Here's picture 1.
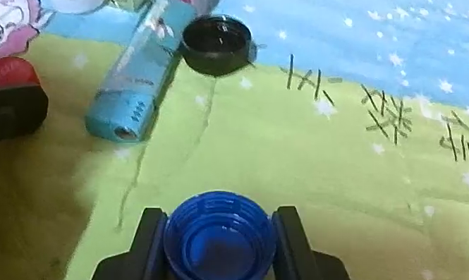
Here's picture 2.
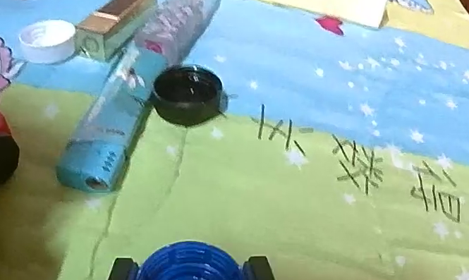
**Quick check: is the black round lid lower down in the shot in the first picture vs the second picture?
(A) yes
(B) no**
B

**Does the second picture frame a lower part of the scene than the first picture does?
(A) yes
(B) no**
B

